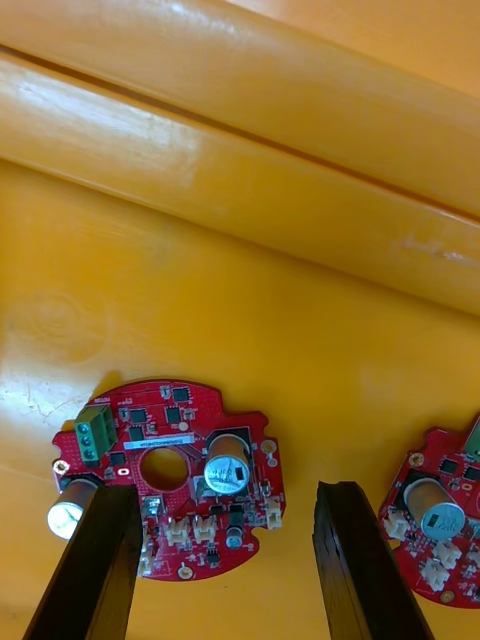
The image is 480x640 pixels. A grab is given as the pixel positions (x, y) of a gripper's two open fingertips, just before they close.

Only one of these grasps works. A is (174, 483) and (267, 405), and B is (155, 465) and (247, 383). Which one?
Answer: A

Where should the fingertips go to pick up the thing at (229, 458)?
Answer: [[177, 450], [277, 456]]

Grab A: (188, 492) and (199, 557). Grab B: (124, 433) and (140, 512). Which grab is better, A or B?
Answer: A

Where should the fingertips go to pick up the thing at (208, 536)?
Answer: [[188, 495], [198, 555]]

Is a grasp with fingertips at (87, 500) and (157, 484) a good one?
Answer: No

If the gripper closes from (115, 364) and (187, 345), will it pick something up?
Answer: No

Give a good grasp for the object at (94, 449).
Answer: [[59, 434], [139, 419]]

